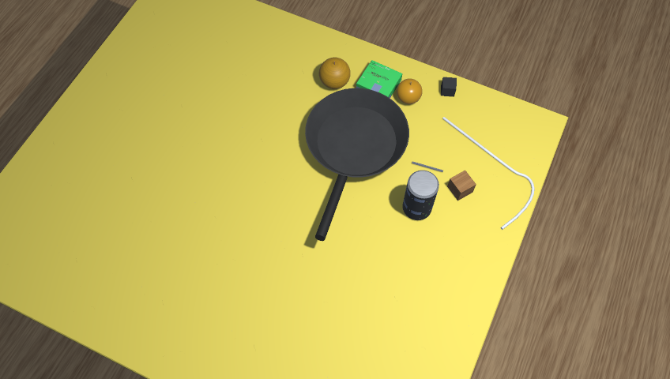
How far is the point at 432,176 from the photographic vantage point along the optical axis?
1377mm

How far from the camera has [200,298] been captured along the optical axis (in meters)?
1.387

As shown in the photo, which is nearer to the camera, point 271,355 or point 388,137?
point 271,355

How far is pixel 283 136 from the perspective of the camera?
1561mm

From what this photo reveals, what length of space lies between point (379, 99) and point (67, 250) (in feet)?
2.570

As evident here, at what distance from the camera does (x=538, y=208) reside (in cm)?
217.2

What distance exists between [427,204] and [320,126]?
342mm

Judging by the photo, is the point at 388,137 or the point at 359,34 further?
the point at 359,34

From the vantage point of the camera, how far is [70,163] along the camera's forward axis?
5.018 feet

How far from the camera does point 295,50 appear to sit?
167.4 centimetres

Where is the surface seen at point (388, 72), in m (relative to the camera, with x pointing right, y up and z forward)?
(0.130, 0.287, 1.609)

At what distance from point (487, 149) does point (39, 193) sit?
40.64 inches

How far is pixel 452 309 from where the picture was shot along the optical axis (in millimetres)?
1376

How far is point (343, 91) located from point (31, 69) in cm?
144.1

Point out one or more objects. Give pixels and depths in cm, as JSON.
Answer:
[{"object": "box", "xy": [379, 79], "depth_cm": 159.9}, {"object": "block", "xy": [461, 185], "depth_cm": 145.7}]

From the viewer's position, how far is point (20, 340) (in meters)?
1.981

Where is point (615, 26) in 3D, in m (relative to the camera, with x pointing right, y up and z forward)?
(1.071, 0.622, 2.509)

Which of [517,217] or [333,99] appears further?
[333,99]
